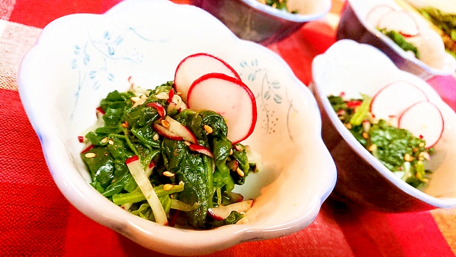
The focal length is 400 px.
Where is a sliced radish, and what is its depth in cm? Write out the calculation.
Position in the image: (226, 102)
Endpoints: (198, 78), (254, 127)
Size in the image = sqrt((254 - 198)**2 + (127 - 78)**2) = 74 px
Real size ~ 2.6 cm
Distance from the camera = focal length * real size / size in the image = 400 * 2.6 / 74 = 14.1 cm
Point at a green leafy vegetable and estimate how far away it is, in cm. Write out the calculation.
Position in the image: (164, 159)
Endpoints: (95, 128), (242, 216)
Size in the image = sqrt((242 - 95)**2 + (216 - 128)**2) = 171 px
Real size ~ 5.7 cm
Distance from the camera = focal length * real size / size in the image = 400 * 5.7 / 171 = 13.3 cm
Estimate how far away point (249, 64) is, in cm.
16.7
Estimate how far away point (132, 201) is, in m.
0.124
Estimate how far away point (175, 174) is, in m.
0.130
